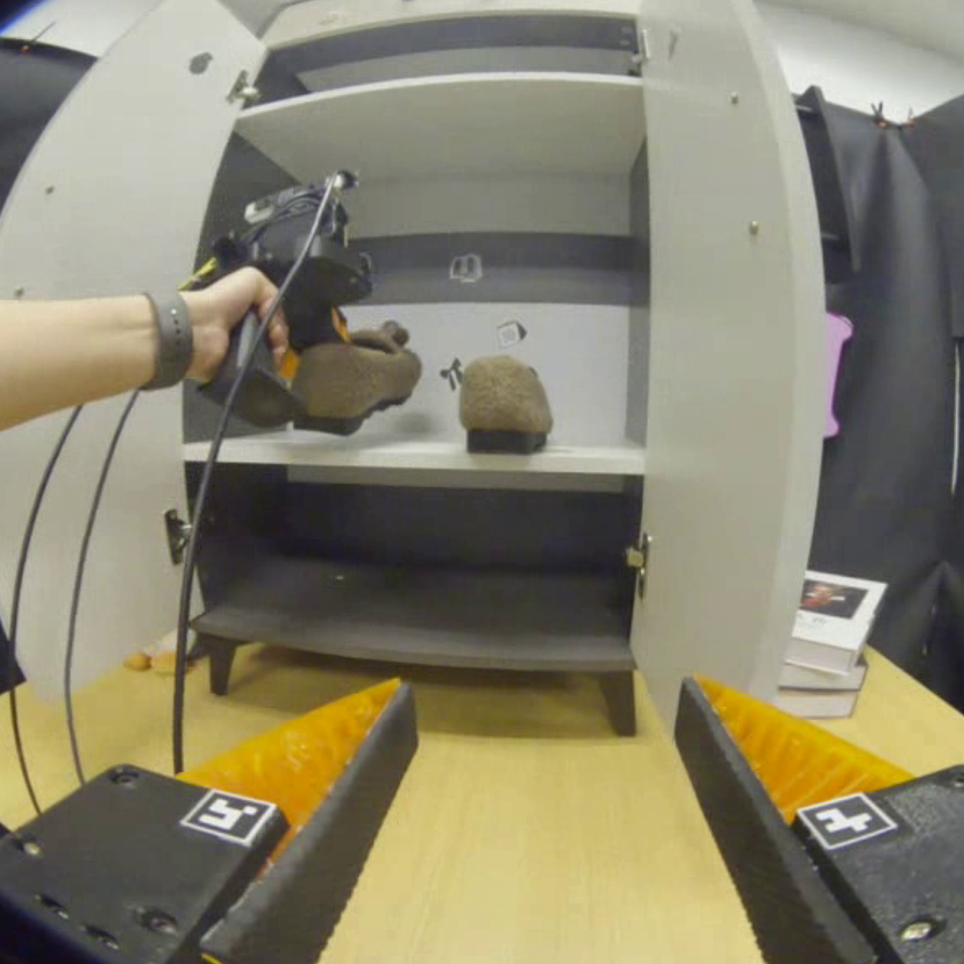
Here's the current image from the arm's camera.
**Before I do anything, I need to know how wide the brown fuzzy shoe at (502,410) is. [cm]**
About 7.1 centimetres.

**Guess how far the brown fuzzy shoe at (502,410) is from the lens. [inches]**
Close to 15.8 inches.

